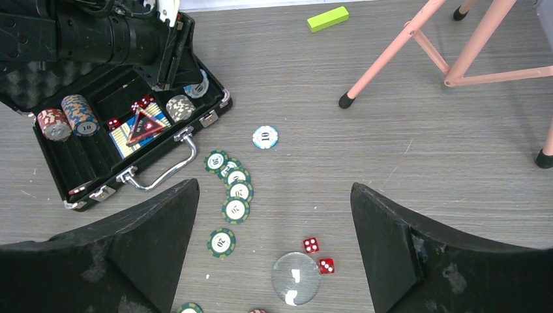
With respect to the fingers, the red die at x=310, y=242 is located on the right.
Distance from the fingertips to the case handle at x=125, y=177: thirty-five centimetres.
